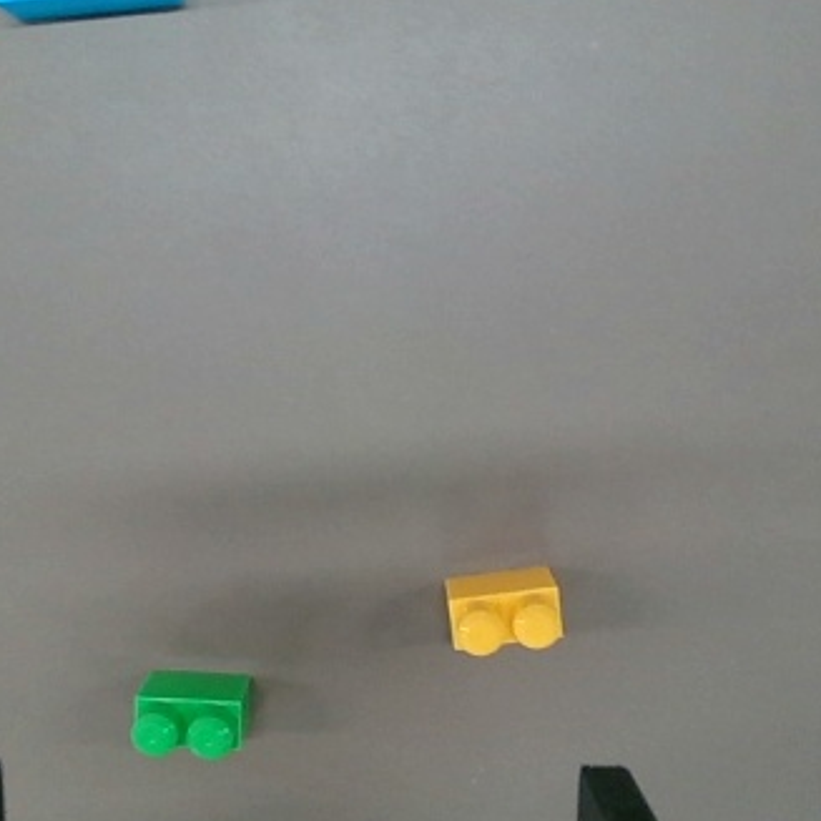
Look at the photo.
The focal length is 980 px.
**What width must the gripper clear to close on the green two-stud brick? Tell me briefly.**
About 6.5 cm, judging by the image.

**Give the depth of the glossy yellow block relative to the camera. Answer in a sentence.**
I'd say 54.6 cm.

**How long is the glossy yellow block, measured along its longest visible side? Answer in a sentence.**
It's 6.1 cm long.

